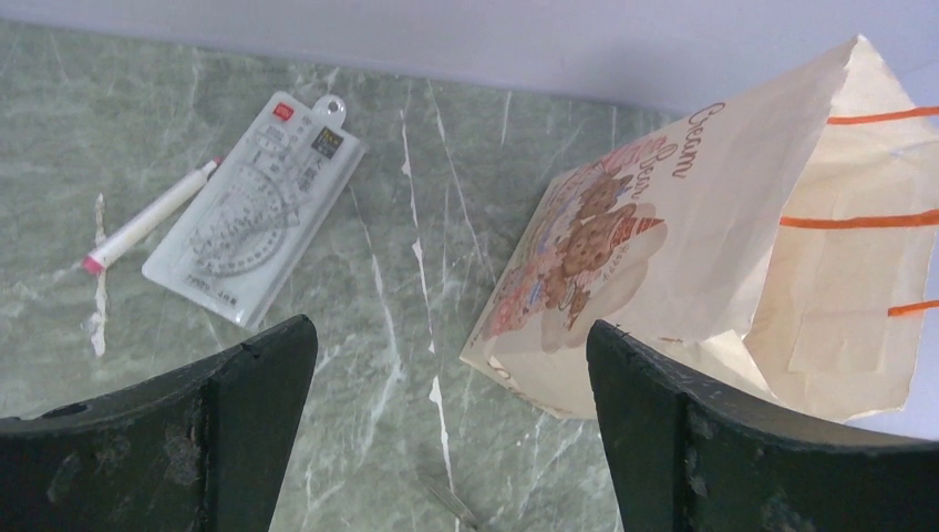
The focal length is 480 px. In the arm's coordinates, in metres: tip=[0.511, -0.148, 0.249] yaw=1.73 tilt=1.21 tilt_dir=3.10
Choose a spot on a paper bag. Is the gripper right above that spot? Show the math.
Paper bag: pixel (734, 238)
Where the gripper would land: (311, 368)
Error right in the image ~ 0.135 m
Error up in the image ~ 0.048 m
Image right, in the arm's axes = (cos(yaw), sin(yaw)) = (cos(1.73), sin(1.73)) = (-0.159, 0.987)
Image up, in the arm's axes = (-sin(yaw), cos(yaw)) = (-0.987, -0.159)
Move = error right * image right + error up * image up = 0.135 * (-0.159, 0.987) + 0.048 * (-0.987, -0.159) = (-0.069, 0.126) m
New position = tip + move = (0.511, -0.148) + (-0.069, 0.126) = (0.442, -0.022) m
Length of the move = sqrt((-0.069)**2 + 0.126**2) = 0.144 m
Lined up (within 0.02 m)? 0.144 >= 0.02, so no
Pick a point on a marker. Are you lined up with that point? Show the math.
Marker: pixel (147, 218)
Where the gripper would land: (311, 368)
Error right in the image ~ -0.116 m
Error up in the image ~ 0.092 m
Image right, in the arm's axes = (cos(yaw), sin(yaw)) = (cos(1.73), sin(1.73)) = (-0.159, 0.987)
Image up, in the arm's axes = (-sin(yaw), cos(yaw)) = (-0.987, -0.159)
Move = error right * image right + error up * image up = -0.116 * (-0.159, 0.987) + 0.092 * (-0.987, -0.159) = (-0.072, -0.129) m
New position = tip + move = (0.511, -0.148) + (-0.072, -0.129) = (0.439, -0.277) m
Length of the move = sqrt((-0.072)**2 + (-0.129)**2) = 0.148 m
Lined up (within 0.02 m)? 0.148 >= 0.02, so no
